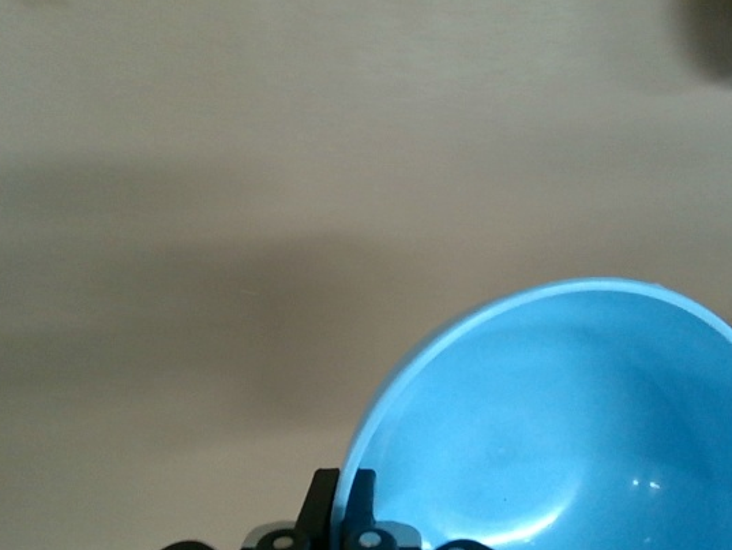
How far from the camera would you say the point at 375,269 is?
0.360m

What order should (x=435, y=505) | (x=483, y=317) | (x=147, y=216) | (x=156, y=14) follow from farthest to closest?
(x=147, y=216)
(x=156, y=14)
(x=435, y=505)
(x=483, y=317)

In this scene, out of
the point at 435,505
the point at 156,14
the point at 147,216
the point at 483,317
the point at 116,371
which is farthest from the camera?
the point at 116,371

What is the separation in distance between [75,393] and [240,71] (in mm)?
233

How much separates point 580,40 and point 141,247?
305 mm

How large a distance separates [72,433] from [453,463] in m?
0.297

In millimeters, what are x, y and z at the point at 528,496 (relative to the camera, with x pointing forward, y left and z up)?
(178, -56, -77)

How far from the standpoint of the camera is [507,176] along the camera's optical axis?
0.356 m

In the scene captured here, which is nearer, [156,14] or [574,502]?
[574,502]

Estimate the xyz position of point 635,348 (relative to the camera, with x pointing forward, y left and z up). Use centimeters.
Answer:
(15.9, -8.3, -2.3)

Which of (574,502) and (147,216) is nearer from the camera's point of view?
(574,502)

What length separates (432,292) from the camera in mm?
373

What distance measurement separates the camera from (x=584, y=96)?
13.74 inches

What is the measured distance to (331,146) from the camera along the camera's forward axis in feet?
1.086

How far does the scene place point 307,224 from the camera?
13.50 inches

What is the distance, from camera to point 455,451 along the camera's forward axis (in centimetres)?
17.2

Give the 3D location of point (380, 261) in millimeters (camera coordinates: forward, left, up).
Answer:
(359, -10, 9)

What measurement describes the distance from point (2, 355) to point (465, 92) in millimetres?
335

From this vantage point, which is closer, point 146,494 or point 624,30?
point 624,30

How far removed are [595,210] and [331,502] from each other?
312mm

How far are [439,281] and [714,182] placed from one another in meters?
0.219

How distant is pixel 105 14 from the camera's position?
0.290 metres

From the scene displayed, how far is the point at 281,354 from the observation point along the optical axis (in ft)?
1.204
